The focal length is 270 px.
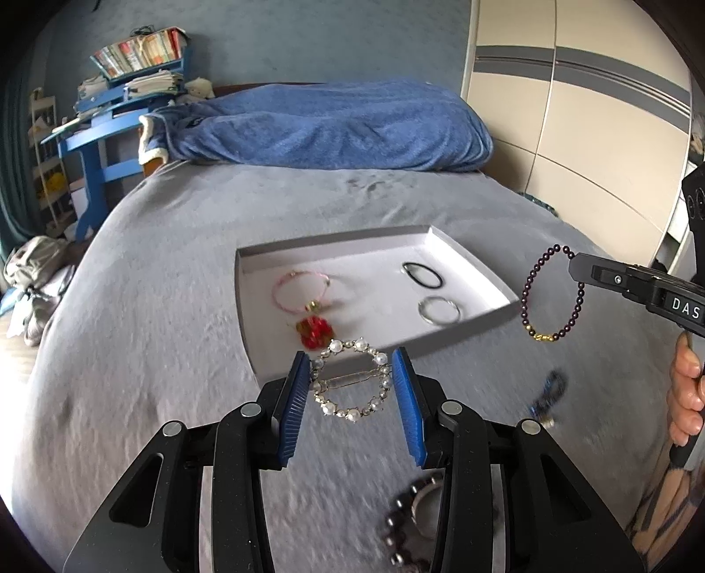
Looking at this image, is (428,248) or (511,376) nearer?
(511,376)

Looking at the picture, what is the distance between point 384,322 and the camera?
0.918 feet

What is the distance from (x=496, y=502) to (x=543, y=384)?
145 mm

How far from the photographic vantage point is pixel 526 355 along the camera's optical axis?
10.04 inches

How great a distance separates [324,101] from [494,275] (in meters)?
1.018

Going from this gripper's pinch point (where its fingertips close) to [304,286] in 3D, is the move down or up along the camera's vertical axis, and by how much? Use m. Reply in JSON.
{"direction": "up", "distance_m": 0.041}

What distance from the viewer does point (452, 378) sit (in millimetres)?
229

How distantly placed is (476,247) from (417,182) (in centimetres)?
40.5

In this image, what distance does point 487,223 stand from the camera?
0.568 meters

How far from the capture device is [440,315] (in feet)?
0.957

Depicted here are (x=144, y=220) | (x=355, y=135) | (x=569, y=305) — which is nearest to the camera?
(x=569, y=305)

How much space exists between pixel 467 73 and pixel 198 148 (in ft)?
6.462

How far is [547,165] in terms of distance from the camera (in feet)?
3.650

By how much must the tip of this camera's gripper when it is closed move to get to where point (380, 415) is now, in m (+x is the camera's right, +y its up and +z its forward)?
(0.022, -0.063, 0.067)

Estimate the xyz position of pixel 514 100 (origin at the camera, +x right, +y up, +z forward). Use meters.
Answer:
(1.031, 1.212, 1.173)

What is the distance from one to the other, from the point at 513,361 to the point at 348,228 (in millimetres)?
332

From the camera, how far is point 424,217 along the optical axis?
0.540 metres

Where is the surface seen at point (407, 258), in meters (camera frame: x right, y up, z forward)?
(0.078, 0.047, 0.381)

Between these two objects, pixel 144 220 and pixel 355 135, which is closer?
pixel 144 220

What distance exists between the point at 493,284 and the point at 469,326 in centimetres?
9.8

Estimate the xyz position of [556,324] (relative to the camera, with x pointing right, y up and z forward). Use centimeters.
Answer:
(28.5, -4.7, 29.9)

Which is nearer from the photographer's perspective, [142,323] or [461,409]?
[461,409]

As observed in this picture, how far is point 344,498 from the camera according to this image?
0.467ft

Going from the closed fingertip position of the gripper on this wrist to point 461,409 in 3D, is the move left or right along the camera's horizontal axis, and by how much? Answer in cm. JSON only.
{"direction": "right", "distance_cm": 3.4}

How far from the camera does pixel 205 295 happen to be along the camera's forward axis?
11.25 inches

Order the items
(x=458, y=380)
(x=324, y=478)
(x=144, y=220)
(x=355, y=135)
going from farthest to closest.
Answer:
(x=355, y=135)
(x=144, y=220)
(x=458, y=380)
(x=324, y=478)

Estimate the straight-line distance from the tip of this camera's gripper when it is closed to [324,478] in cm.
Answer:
9.8
